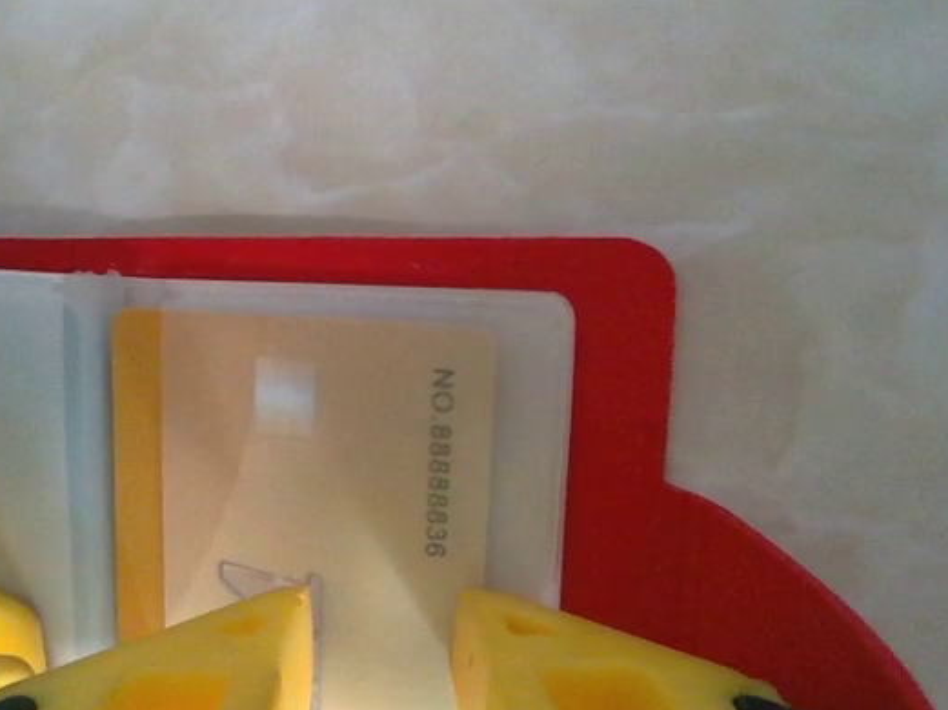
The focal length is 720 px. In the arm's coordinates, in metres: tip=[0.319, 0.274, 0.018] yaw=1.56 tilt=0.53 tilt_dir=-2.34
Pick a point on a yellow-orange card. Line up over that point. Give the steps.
Yellow-orange card: at (302, 456)
Spot straight below the gripper: (389, 624)
Gap right in the image ≈ -0.012 m
Gap up in the image ≈ 0.022 m
Image right, in the arm's axes = (cos(yaw), sin(yaw)) = (cos(1.56), sin(1.56)) = (0.011, 1.000)
Image up, in the arm's axes = (-sin(yaw), cos(yaw)) = (-1.000, 0.011)
Move = gap right · image right + gap up · image up = -0.012 · (0.011, 1.000) + 0.022 · (-1.000, 0.011) = (-0.022, -0.012) m
Target = tip + move = (0.319, 0.274) + (-0.022, -0.012) = (0.297, 0.262) m
Distance to move = √((-0.022)² + (-0.012)²) = 0.025 m
Lined up before the move (within 0.02 m)? 0.025 ≥ 0.02, so no
